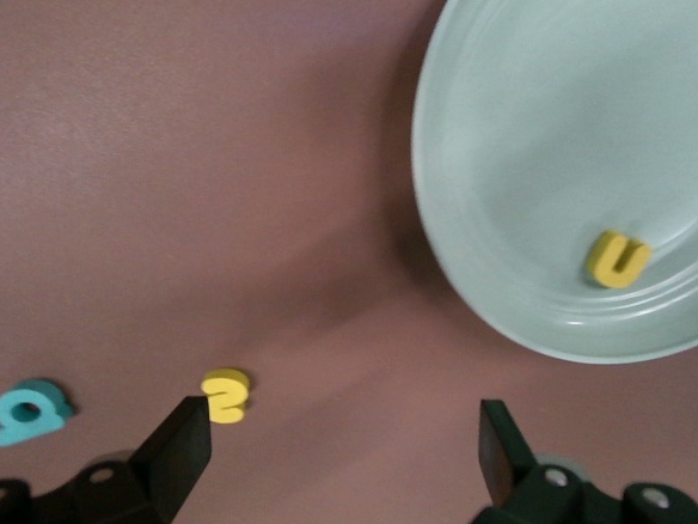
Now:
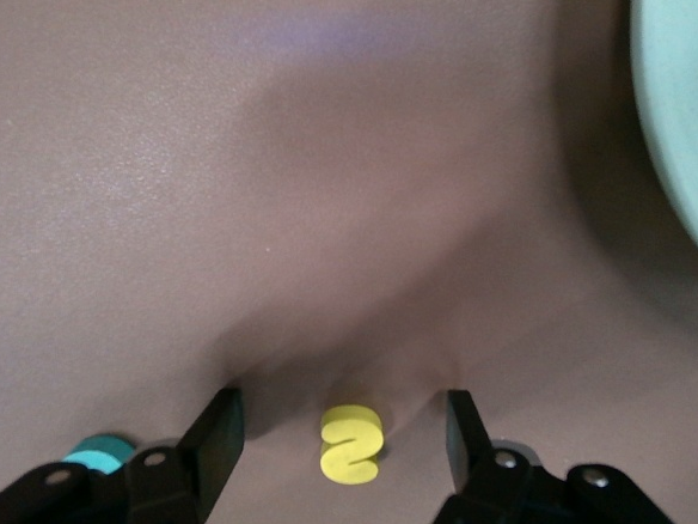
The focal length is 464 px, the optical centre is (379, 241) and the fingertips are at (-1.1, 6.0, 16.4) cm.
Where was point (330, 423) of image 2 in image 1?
[211, 379]
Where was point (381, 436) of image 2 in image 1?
[247, 392]
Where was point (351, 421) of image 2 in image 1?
[226, 380]
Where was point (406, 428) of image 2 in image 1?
[267, 389]
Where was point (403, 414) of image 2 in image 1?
[265, 380]
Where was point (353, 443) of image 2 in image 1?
[225, 395]
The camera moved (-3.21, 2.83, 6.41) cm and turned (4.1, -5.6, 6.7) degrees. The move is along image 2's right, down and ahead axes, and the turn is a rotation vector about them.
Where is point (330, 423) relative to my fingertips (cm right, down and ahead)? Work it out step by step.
Same point in image 1: (211, 379)
Lens distortion: small
Corrected for the turn = (211, 379) rotated by (-4.1, 5.6, -6.7) degrees = (276, 428)
Shift in x = 276 − 330 = -54 px
Pixels from centre = 276 − 379 = -103 px
Depth = (focal length × move right − pixels from centre × move ahead) / shift = (464 × (-3.21) − (-103) × 6.41) / (-54) = (-1489.44 − (-660.23)) / (-54) = -829.21 / (-54) = 15.4 cm
Right of the camera = (x − centre x) × depth / focal length = (330 − 379) × 15.4 / 464 = -1.6 cm
Down from the camera = (y − centre y) × depth / focal length = (423 − 241) × 15.4 / 464 = 6.0 cm
From the fingertips = (right, down, depth) − fingertips = (-1.6, 6.0, 15.4) − (-1.1, 6.0, 16.4) = (-0.5, 0.0, -1.0) cm
Between the fingers? yes
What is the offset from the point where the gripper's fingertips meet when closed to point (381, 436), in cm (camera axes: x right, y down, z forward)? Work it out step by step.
Same point in image 1: (247, 392)
Lens distortion: small
Corrected for the turn = (247, 392) rotated by (-4.1, 5.6, -6.7) degrees = (312, 438)
Shift in x = 312 − 381 = -69 px
Pixels from centre = 312 − 379 = -67 px
Depth = (focal length × move right − pixels from centre × move ahead) / shift = (464 × (-3.21) − (-67) × 6.41) / (-69) = (-1489.44 − (-429.47)) / (-69) = -1059.97 / (-69) = 15.4 cm
Right of the camera = (x − centre x) × depth / focal length = (381 − 379) × 15.4 / 464 = 0.1 cm
Down from the camera = (y − centre y) × depth / focal length = (436 − 241) × 15.4 / 464 = 6.5 cm
From the fingertips = (right, down, depth) − fingertips = (0.1, 6.5, 15.4) − (-1.1, 6.0, 16.4) = (1.2, 0.5, -1.0) cm
Between the fingers? yes
